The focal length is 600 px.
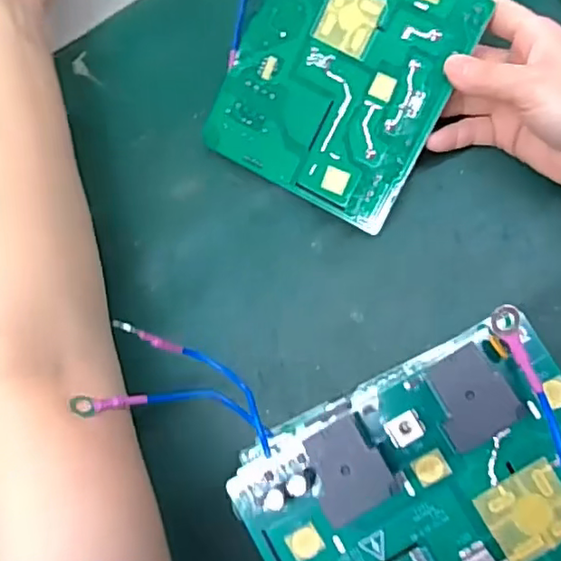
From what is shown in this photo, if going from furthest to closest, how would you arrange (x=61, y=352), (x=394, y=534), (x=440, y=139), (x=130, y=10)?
(x=130, y=10)
(x=440, y=139)
(x=61, y=352)
(x=394, y=534)

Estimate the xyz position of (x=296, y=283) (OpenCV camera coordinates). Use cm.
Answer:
(1.1, 0.2, 34.3)

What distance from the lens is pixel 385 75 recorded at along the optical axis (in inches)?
12.33

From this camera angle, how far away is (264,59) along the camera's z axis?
1.092 feet

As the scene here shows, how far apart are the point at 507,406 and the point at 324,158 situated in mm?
178

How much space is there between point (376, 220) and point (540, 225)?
92 millimetres

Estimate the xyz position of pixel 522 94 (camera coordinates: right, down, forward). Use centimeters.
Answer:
(11.5, -8.7, 27.3)

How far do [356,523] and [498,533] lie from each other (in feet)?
0.17

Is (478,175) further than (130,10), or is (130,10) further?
(130,10)

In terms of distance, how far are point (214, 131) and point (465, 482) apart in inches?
9.06

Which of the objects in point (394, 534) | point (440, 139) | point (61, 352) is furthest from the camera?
point (440, 139)

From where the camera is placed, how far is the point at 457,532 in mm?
211

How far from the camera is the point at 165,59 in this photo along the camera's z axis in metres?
0.37

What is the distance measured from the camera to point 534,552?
20.4 centimetres

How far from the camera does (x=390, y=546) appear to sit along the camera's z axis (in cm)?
21.5

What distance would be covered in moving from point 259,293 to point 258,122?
3.75 inches

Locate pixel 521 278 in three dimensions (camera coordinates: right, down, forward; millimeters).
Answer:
(135, -1, 319)

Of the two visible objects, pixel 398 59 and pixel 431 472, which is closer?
pixel 431 472

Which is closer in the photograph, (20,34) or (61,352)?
(61,352)

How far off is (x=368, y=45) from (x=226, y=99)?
0.274 feet

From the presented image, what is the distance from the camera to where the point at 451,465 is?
0.706 ft

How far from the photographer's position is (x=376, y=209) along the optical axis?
12.64 inches

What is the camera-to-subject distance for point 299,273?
1.126 feet
